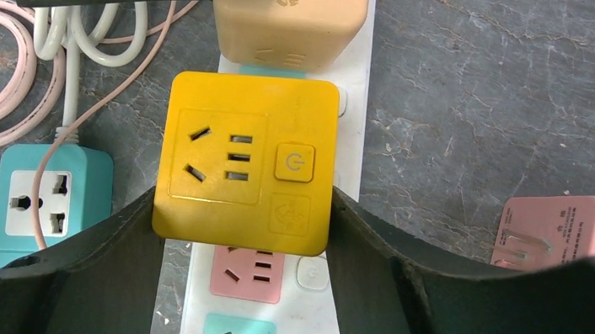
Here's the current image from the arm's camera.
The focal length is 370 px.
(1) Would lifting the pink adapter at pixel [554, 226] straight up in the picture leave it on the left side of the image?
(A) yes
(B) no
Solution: B
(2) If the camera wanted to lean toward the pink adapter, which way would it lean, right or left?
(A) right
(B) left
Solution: A
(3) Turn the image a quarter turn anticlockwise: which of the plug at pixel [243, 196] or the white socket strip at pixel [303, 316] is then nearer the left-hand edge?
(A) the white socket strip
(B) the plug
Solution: B
